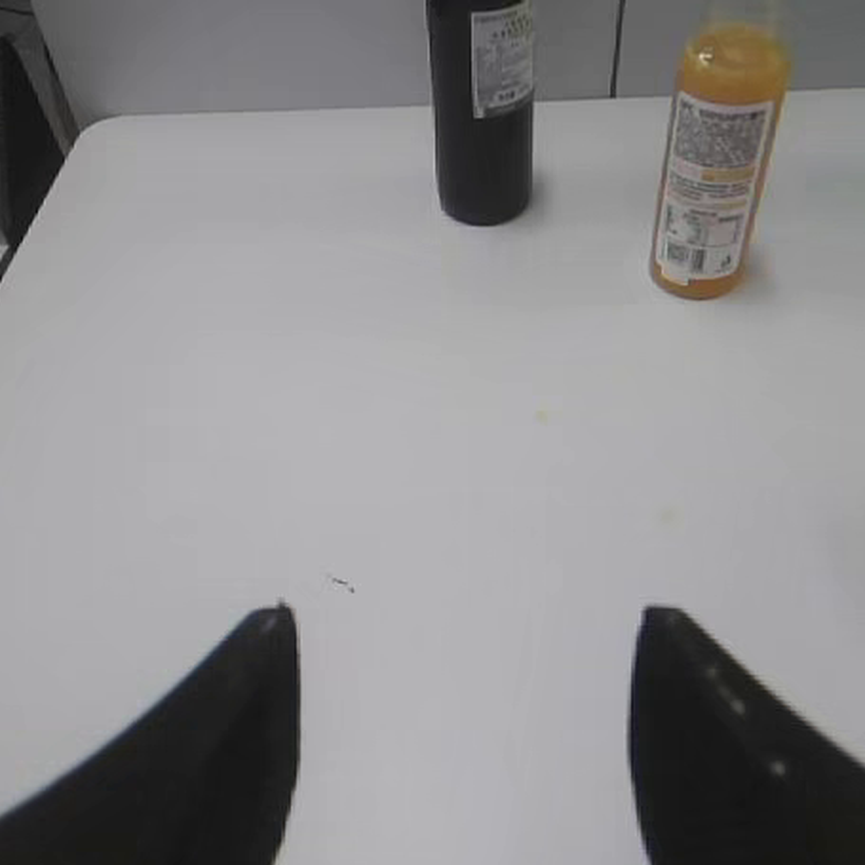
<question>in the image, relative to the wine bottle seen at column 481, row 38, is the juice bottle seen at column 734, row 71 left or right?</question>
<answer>Right</answer>
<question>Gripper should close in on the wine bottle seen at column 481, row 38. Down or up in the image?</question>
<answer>Up</answer>
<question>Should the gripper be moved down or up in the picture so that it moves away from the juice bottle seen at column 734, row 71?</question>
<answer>Down</answer>
